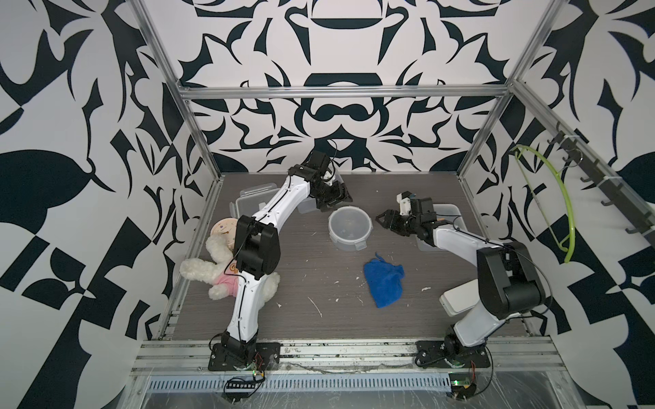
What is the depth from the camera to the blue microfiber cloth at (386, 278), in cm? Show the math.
Opposite edges: (368, 283), (404, 272)
True span ~ 12.7 cm
Span in pixels = sqrt((404 - 368)**2 + (283 - 272)**2) = 38 px
Focal length ~ 260 px
Depth = focal length * true span / span in pixels = 260 * 12.7 / 38 = 86.9 cm
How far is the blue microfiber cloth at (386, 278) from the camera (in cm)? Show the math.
Opposite edges: (379, 256), (394, 301)
True span ~ 16.4 cm
Span in pixels = sqrt((394 - 379)**2 + (301 - 256)**2) = 47 px
Depth = focal length * true span / span in pixels = 260 * 16.4 / 47 = 90.7 cm
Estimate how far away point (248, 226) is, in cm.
56.2
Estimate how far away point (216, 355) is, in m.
0.747
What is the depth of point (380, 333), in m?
0.801
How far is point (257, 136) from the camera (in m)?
1.115
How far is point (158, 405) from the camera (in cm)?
68.4
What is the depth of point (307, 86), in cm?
94.5
